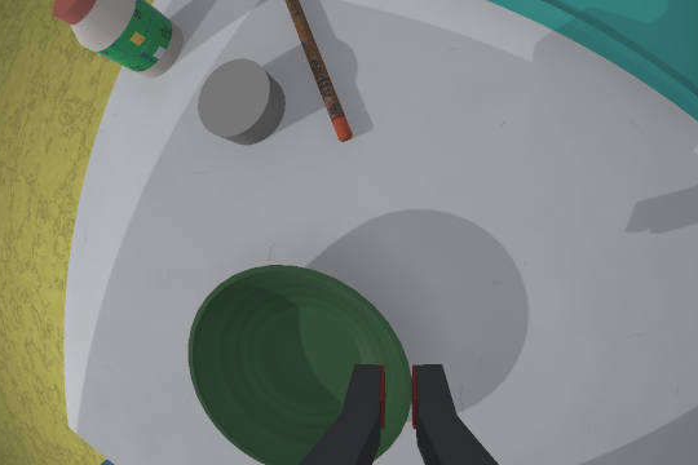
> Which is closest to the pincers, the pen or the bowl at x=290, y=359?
bowl
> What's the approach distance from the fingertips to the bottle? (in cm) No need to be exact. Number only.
8
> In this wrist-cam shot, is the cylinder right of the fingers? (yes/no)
No
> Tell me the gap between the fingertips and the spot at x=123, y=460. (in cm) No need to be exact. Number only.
32
